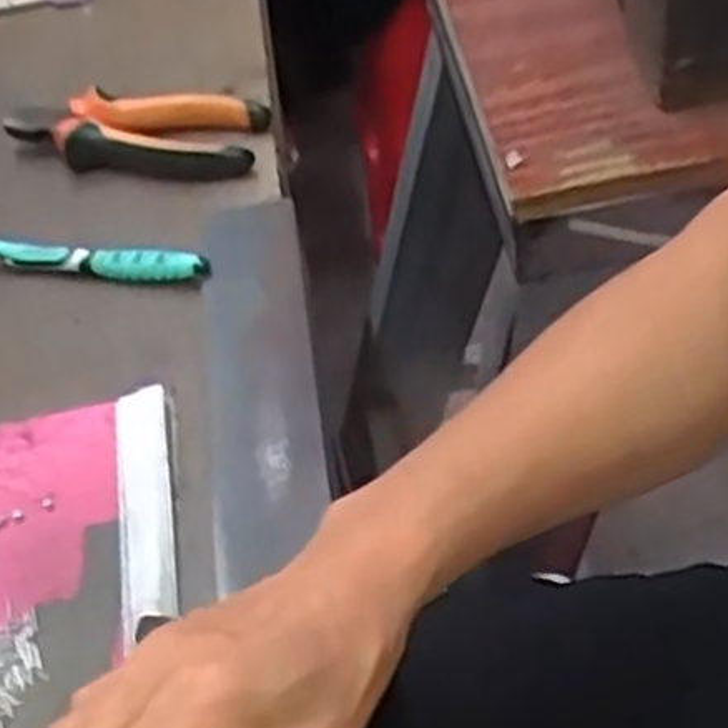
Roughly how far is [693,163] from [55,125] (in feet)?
1.149

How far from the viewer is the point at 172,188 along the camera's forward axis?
1.994 ft

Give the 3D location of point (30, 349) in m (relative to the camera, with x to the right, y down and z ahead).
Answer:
(-0.166, -0.007, 0.547)

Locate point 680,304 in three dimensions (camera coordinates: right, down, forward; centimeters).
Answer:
(11.2, -2.0, 41.0)

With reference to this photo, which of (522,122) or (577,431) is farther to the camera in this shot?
(522,122)

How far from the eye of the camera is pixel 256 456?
473 mm

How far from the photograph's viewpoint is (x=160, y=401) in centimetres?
48.8

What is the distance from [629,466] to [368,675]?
13.2 cm

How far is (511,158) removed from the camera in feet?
2.086

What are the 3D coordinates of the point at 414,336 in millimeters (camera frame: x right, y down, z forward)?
(50, -27, 1130)

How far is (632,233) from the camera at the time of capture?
64.3 centimetres

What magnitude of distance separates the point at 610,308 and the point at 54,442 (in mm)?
243

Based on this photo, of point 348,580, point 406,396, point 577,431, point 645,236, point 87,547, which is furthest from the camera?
point 406,396

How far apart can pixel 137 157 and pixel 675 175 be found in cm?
29.1

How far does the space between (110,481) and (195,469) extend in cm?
3.8

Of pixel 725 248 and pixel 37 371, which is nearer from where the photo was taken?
pixel 725 248

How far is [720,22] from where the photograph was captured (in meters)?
0.609

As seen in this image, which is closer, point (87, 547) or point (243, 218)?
point (87, 547)

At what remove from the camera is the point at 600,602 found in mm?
578

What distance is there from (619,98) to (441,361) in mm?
544

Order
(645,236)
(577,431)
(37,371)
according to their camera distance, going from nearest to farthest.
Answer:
(577,431)
(37,371)
(645,236)

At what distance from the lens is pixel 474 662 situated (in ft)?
1.881

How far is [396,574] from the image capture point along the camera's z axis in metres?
0.360
